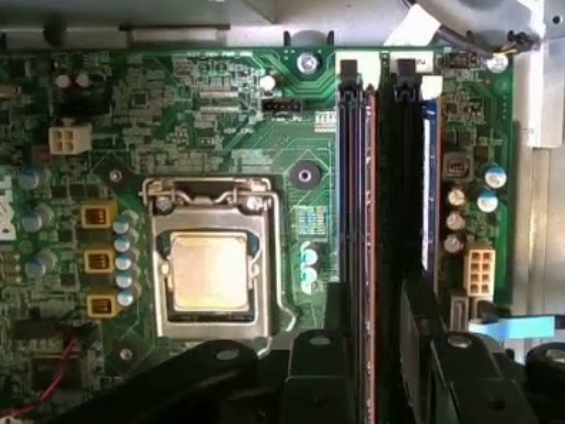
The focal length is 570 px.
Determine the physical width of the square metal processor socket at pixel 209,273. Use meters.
0.030
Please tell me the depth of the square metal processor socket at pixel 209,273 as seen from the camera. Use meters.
0.222
